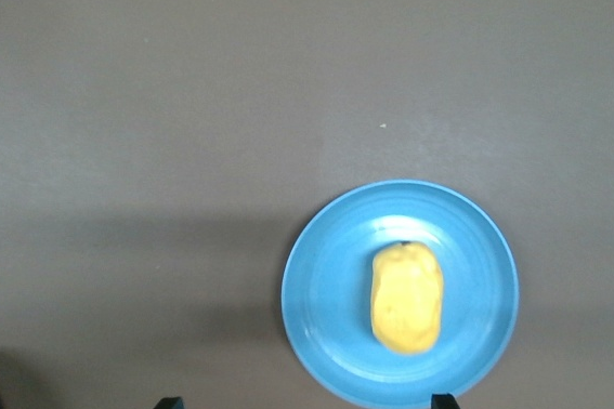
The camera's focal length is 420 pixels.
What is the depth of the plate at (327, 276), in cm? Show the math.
Physical span ≈ 19.6 cm
Edge pixels: (282, 295), (518, 295)
Span in the image = 518 - 282 = 236 px
Distance from the camera = focal length · physical span / span in the image = 420 · 19.6 / 236 = 34.9 cm
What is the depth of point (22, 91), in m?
0.348
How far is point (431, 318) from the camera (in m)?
0.319
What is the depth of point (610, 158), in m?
0.353
